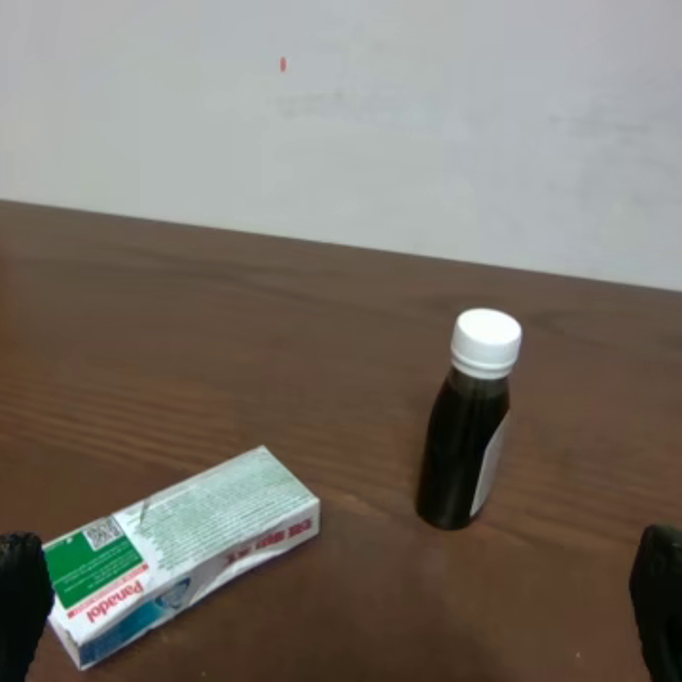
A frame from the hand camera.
Operator: Grasp planning: width of the white cap? Round it. Tell me briefly.
Robot: About 1 inch.
Operator: Let me know whether the bottle exceeds 0.8 inches in width.
Robot: yep
Operator: Depth estimate for the bottle, please. Round it. Tell me briefly.
Robot: Roughly 11 inches.
